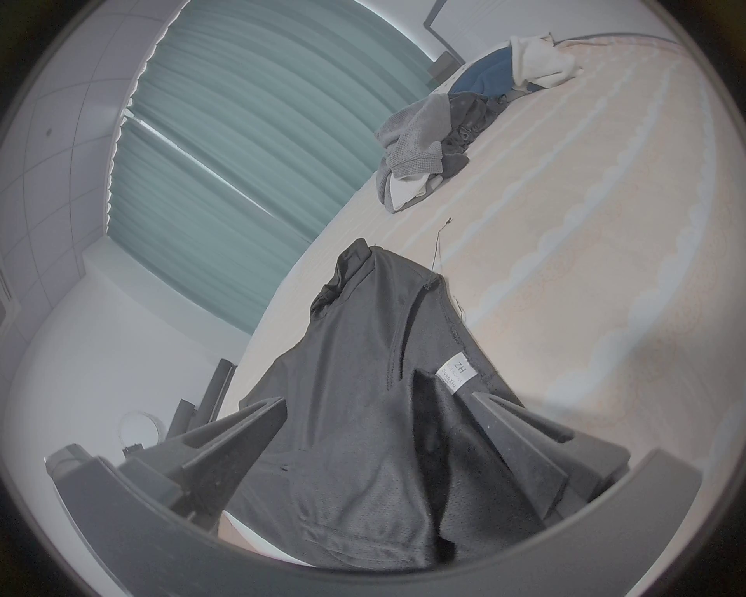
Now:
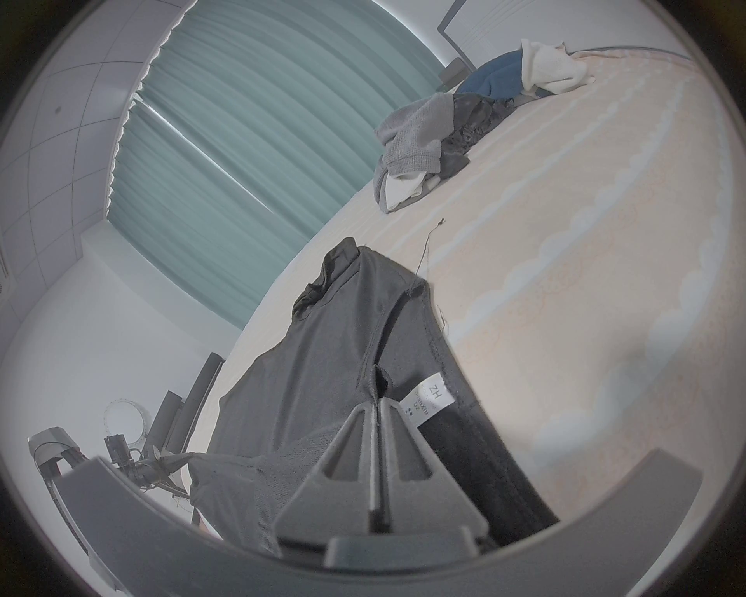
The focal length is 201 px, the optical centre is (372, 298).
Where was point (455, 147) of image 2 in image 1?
[454, 147]
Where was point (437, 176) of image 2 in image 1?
[440, 176]
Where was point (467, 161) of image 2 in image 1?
[467, 160]
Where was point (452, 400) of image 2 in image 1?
[475, 373]
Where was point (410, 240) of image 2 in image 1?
[420, 238]
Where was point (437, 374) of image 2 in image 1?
[460, 354]
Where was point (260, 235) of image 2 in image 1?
[262, 240]
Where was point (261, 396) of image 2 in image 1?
[286, 394]
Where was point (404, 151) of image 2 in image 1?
[408, 155]
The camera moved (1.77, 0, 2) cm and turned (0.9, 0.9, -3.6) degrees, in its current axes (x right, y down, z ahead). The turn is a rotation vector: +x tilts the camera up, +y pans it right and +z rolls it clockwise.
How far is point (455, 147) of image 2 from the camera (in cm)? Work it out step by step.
In image 1: (454, 147)
Lens distortion: too large to triangulate
Depth ≈ 25.7 cm
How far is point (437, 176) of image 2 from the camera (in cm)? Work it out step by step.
In image 1: (440, 176)
Lens distortion: too large to triangulate
Depth ≈ 26.9 cm
